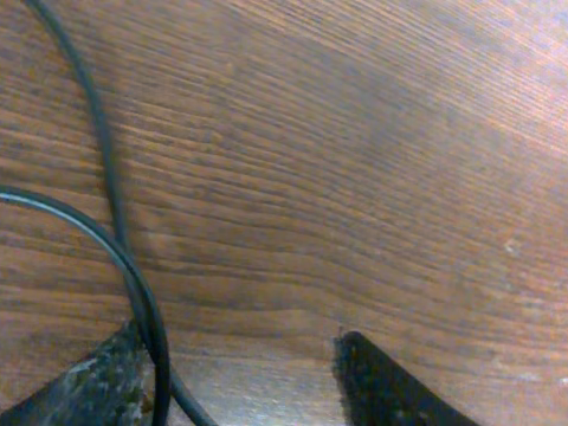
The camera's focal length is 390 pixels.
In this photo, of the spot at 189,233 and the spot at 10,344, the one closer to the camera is the spot at 10,344.
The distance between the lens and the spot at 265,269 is 121 mm.
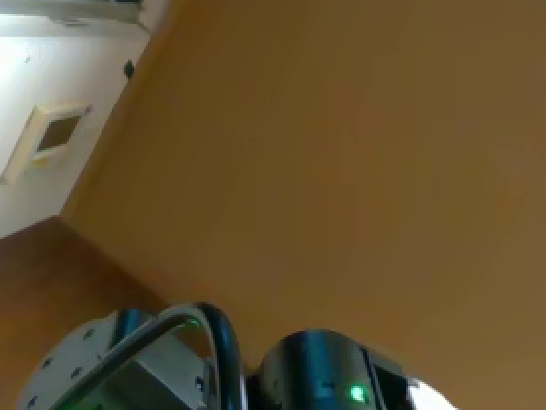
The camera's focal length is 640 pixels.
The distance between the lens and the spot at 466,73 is 905 mm.
